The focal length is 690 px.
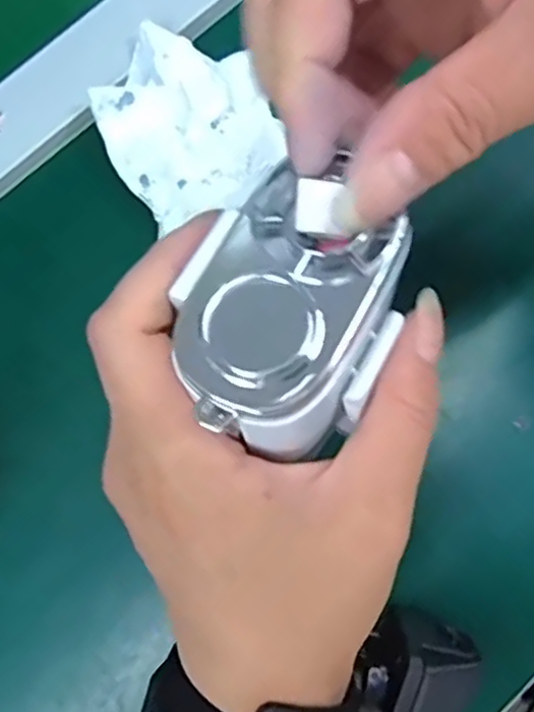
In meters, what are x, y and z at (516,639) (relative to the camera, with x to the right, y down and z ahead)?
(0.113, 0.127, 0.310)

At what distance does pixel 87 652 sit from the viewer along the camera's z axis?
0.902ft

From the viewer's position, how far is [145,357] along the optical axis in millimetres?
166

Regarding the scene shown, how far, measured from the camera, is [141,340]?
167 millimetres

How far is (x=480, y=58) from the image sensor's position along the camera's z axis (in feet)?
0.44

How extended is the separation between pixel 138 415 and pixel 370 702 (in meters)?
0.12

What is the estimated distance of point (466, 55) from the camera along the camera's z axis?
0.14m

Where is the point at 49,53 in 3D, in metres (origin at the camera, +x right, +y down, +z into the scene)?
(-0.101, -0.143, 0.327)

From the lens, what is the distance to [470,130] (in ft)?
0.46

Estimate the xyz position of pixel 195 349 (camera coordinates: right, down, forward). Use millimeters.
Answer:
(-15, -2, 148)

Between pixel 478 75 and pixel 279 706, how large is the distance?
159 mm

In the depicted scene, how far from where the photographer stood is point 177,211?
28.8cm

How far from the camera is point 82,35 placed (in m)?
0.33

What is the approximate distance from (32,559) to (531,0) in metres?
0.26

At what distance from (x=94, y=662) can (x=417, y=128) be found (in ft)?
0.76

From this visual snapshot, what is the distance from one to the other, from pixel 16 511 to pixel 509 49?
0.833ft

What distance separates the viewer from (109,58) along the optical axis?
0.32 metres
